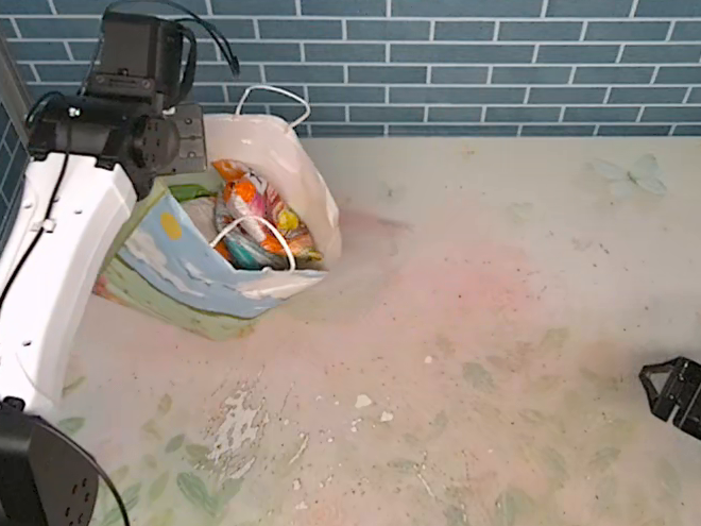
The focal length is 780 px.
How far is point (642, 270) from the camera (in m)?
1.09
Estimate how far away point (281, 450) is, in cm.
91.9
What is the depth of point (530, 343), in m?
1.01
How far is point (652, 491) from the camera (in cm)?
88.6
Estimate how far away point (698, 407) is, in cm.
76.1
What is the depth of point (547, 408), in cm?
95.1
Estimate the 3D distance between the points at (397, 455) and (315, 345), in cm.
18.1
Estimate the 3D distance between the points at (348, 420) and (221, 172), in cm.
33.5
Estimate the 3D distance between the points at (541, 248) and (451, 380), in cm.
25.4
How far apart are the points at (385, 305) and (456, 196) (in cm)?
22.6
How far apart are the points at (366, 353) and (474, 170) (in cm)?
37.9
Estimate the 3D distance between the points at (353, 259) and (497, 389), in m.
0.27
